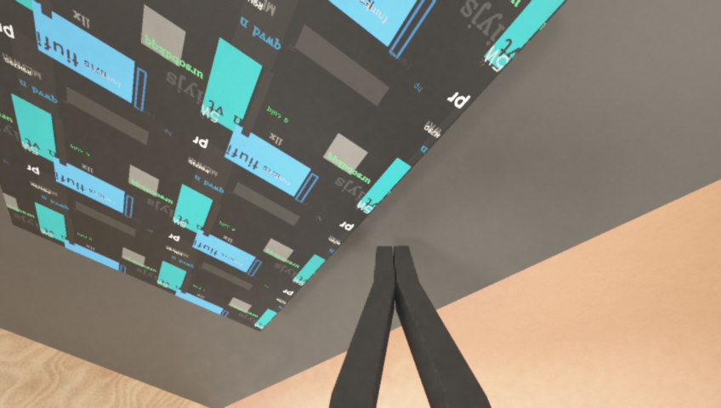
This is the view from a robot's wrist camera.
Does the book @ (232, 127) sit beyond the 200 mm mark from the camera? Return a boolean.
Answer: false
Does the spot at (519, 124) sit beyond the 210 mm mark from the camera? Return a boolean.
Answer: false
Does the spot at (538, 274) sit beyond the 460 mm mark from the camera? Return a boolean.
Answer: true
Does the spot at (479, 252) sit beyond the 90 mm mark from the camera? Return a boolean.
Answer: true
